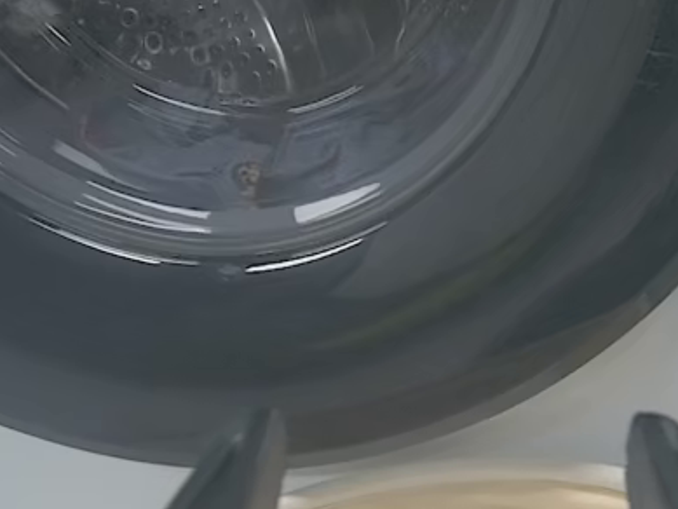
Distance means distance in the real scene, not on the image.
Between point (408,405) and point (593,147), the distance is 0.137 m.
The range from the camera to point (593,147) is 0.325 m.
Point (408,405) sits 0.374 m from the camera.
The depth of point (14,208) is 0.411 m.
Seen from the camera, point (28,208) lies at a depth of 0.414 m.
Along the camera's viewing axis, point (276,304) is 0.383 m out.
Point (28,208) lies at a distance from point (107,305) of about 0.060 m.
